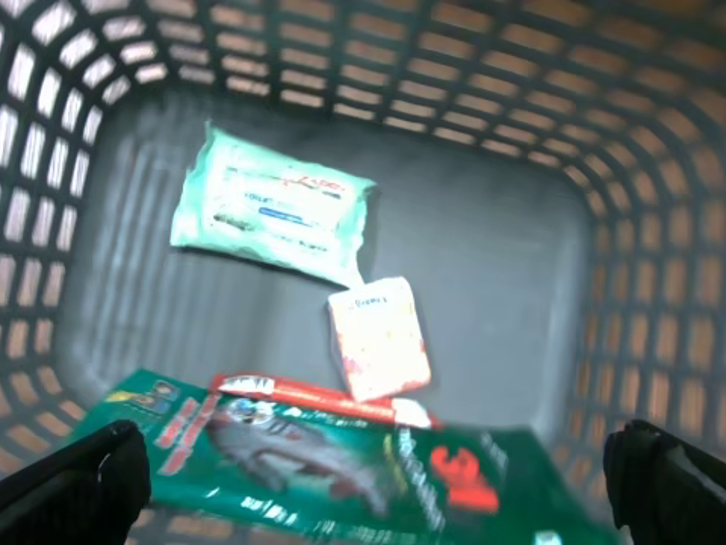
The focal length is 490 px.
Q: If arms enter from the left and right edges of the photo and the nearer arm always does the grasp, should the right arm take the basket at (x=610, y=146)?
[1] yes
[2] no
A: 1
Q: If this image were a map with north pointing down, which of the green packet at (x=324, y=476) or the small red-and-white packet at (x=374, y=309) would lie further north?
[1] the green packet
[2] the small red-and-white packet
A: 1
